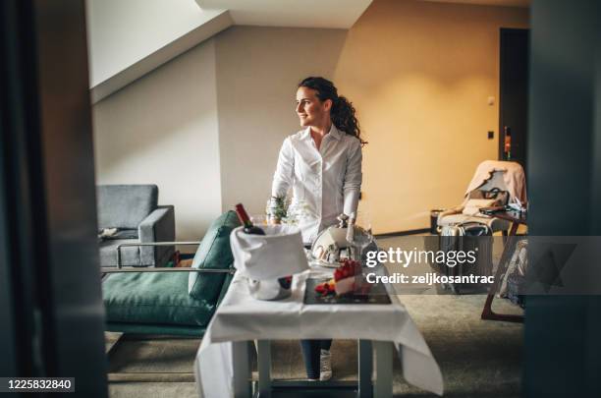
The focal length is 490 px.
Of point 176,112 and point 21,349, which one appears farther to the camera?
point 176,112

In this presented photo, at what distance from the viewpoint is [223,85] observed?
5.83 meters

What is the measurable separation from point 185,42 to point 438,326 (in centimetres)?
385

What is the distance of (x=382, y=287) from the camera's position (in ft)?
5.75

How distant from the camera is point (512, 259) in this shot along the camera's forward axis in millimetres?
3977

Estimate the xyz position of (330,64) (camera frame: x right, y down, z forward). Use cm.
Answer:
(38, -169, 612)

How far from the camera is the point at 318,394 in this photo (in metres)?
2.24

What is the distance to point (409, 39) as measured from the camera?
6449 millimetres

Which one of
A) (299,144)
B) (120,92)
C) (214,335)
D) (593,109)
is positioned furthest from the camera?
(120,92)

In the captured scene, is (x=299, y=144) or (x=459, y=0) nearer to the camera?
(x=299, y=144)

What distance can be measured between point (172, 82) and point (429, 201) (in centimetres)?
382

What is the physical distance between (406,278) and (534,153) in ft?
11.3

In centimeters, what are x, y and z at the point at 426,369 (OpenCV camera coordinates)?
(40, 53, 152)

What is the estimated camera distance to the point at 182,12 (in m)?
4.80

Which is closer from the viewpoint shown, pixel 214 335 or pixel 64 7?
pixel 64 7

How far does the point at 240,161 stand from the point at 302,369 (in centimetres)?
356

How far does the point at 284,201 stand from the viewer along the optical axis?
2.17 meters

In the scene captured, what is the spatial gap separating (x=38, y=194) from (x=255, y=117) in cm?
520

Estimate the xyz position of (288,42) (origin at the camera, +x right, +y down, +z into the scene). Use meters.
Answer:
(-0.15, -1.90, 5.93)

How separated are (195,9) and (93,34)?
1.05 metres

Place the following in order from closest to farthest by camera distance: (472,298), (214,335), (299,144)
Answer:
(214,335)
(299,144)
(472,298)

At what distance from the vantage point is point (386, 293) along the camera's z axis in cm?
168

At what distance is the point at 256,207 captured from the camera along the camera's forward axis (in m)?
6.08
